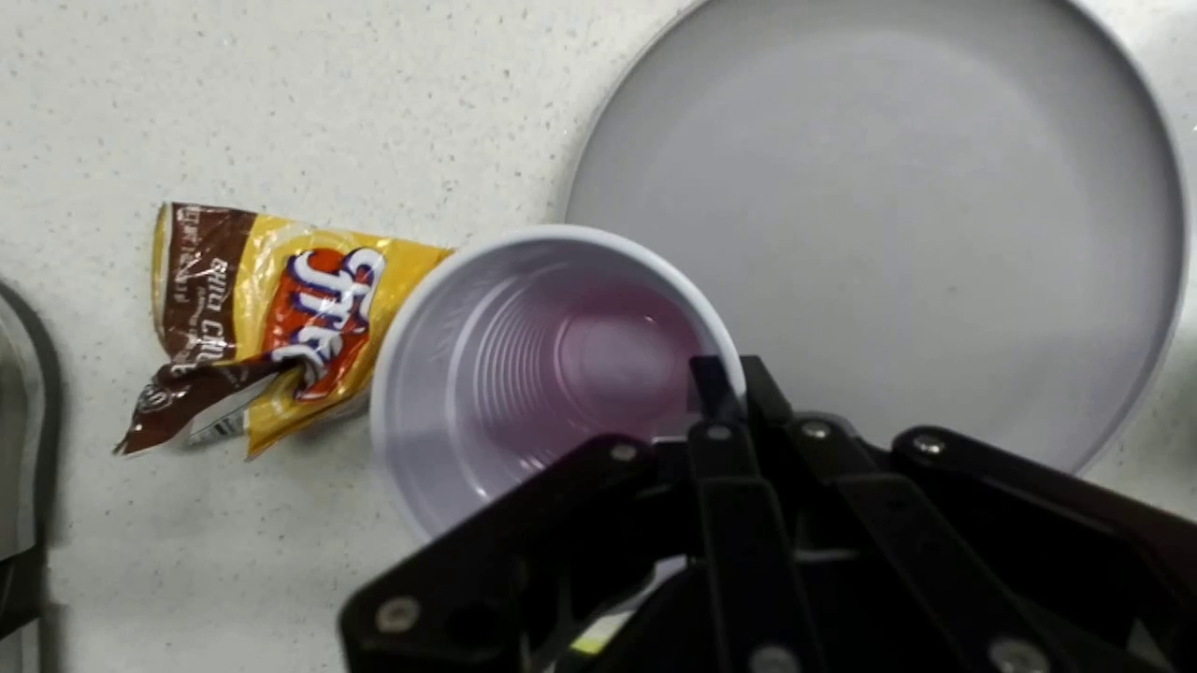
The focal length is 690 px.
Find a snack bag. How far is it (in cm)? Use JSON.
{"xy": [281, 293], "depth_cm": 29.1}
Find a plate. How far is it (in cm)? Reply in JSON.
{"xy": [886, 162], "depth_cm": 29.8}
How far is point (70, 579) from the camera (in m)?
0.34
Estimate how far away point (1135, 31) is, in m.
0.29
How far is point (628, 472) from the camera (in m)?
0.12
